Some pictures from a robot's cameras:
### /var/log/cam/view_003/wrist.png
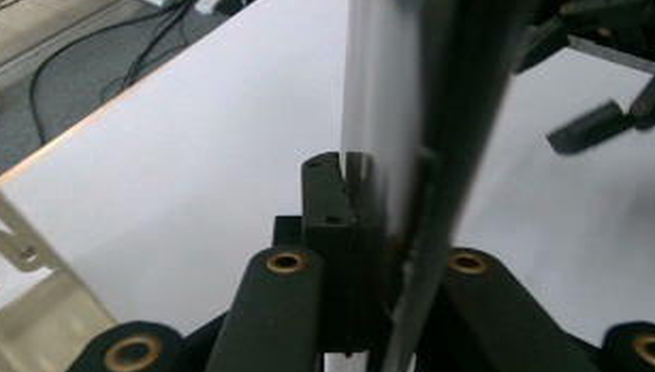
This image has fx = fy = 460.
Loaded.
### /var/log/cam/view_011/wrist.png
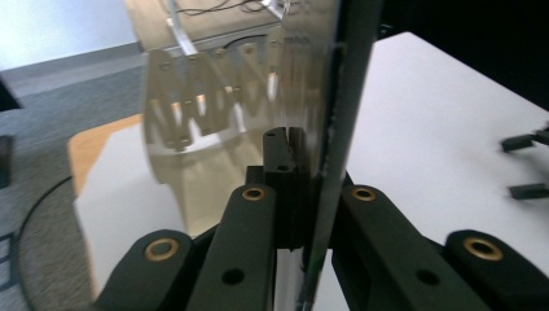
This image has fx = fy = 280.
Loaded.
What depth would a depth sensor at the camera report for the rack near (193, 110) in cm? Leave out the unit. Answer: 37.4
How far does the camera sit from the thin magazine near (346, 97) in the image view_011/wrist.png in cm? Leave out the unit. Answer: 5.2
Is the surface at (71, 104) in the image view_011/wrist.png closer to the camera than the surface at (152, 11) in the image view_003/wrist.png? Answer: yes
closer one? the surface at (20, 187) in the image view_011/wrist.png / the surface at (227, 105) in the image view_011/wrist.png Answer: surface at (227, 105) in the image view_011/wrist.png
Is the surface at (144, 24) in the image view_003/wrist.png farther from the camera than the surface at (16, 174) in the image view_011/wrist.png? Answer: yes
